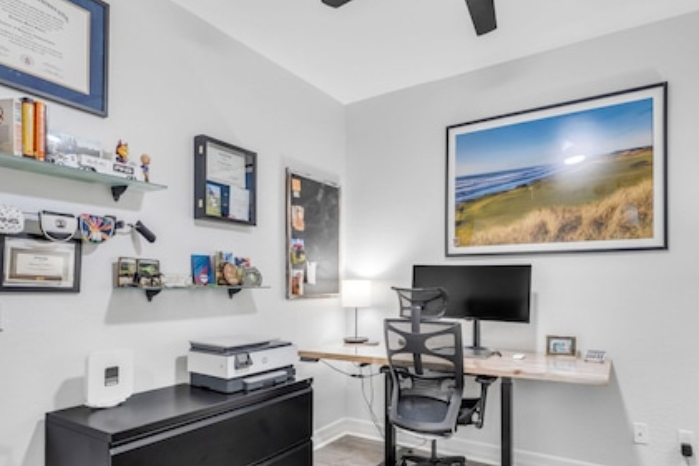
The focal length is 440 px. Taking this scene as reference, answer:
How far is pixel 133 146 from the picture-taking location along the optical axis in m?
2.28

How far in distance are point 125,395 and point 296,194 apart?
5.57 ft

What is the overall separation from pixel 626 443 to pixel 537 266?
1.17m

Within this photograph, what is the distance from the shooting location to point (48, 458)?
1813 millimetres

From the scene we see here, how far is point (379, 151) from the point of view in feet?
11.7

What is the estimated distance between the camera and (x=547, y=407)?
2587mm

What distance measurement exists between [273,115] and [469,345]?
2051 mm

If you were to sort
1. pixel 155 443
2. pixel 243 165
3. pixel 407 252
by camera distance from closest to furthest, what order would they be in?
pixel 155 443, pixel 243 165, pixel 407 252

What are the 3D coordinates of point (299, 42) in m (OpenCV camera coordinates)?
(-0.29, -1.17, 2.91)

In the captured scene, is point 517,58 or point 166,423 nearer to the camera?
point 166,423

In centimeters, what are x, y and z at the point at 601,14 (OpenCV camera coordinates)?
(142, -122, 244)

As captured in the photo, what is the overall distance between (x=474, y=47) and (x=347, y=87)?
1.04 metres

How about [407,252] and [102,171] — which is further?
[407,252]

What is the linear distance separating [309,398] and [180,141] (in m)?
1.56

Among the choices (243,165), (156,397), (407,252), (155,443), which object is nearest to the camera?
(155,443)

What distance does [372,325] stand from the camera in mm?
3432

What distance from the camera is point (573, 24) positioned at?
2.55 meters

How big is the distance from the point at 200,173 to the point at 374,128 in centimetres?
158

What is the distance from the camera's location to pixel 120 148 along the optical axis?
2.18m

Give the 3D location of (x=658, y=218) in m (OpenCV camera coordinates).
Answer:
(1.76, -0.08, 2.33)

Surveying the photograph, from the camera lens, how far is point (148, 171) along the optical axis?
7.52 ft

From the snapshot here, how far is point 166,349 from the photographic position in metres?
2.31

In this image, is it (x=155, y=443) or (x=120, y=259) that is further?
(x=120, y=259)
